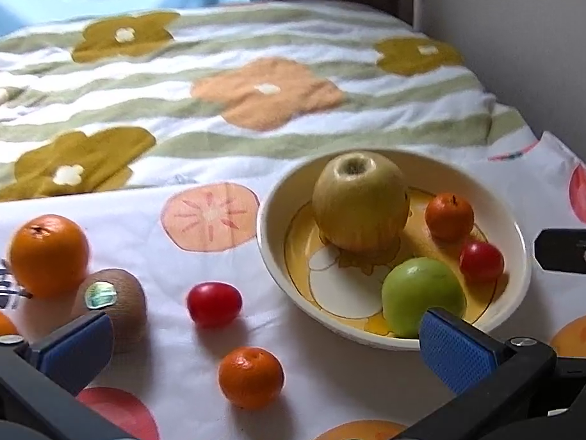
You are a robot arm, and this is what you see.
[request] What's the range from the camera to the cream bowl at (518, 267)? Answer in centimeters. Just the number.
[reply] 31
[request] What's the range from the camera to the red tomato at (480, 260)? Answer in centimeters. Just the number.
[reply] 31
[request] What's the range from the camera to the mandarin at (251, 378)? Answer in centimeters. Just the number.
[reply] 25
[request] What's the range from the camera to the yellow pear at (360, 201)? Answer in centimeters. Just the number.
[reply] 32
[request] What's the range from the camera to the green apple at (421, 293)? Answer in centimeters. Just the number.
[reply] 26
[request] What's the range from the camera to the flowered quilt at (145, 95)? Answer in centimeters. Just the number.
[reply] 91
